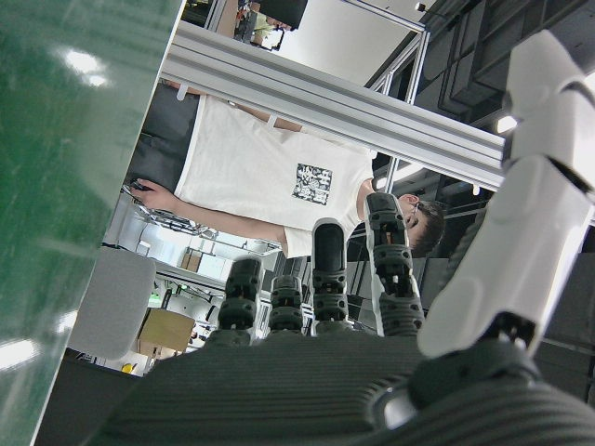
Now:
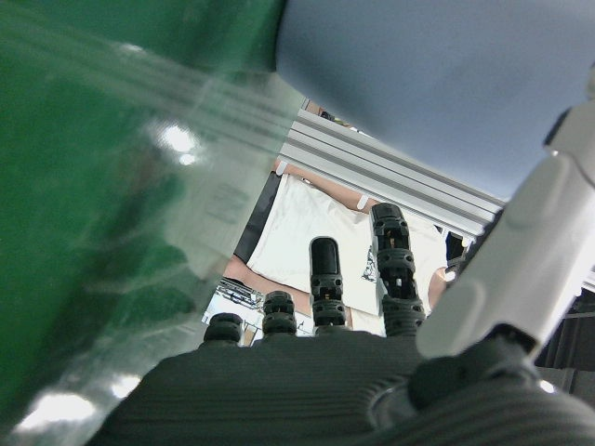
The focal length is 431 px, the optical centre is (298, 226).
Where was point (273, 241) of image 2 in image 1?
[199, 167]
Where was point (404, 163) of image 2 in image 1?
[306, 77]
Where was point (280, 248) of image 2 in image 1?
[207, 174]
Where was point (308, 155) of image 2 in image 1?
[204, 76]
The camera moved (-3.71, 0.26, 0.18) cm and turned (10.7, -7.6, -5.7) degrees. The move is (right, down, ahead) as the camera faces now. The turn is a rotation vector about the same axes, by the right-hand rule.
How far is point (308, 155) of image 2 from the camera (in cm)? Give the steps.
Same point in image 1: (204, 76)
Lens distortion: small
Without the rotation = (204, 76) rotated by (-10.7, 7.6, 5.7) degrees = (276, 158)
Shift in x = 276 - 308 = -32 px
Pixels from centre = 276 - 298 = -22 px
Depth = (focal length * move right - pixels from centre * move ahead) / shift = (431 * (-3.71) - (-22) * 0.18) / (-32) = (-1599.01 - (-3.96)) / (-32) = -1595.05 / (-32) = 49.8 cm
